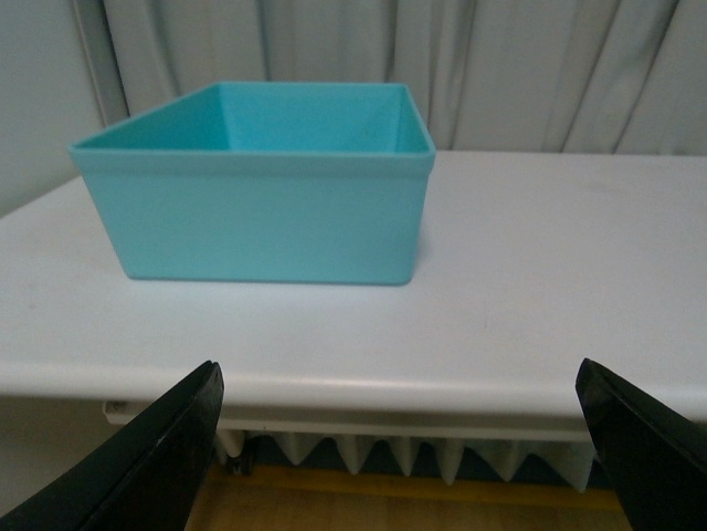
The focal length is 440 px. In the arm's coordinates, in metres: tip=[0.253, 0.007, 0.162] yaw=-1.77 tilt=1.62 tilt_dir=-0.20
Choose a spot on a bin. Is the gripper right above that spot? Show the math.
Bin: at (266, 211)
Where the gripper would land: below the picture
Error right in the picture ≈ -0.071 m
Error up in the picture ≈ 0.226 m
Picture right, in the arm's axes = (cos(yaw), sin(yaw)) = (cos(-1.77), sin(-1.77)) = (-0.198, -0.980)
Picture up, in the arm's axes = (-sin(yaw), cos(yaw)) = (0.980, -0.198)
Move = error right × picture right + error up × picture up = -0.071 × (-0.198, -0.980) + 0.226 × (0.980, -0.198) = (0.236, 0.025) m
Goal = tip + move = (0.253, 0.007) + (0.236, 0.025) = (0.489, 0.032) m
Length of the move = √(0.236² + 0.025²) = 0.237 m
Lined up (within 0.02 m)? 0.237 ≥ 0.02, so no
